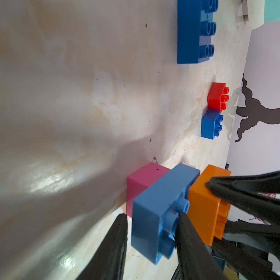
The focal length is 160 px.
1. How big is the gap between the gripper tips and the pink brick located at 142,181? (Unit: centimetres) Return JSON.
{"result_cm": 2.4}
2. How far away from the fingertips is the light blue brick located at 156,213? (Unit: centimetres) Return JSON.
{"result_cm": 2.0}
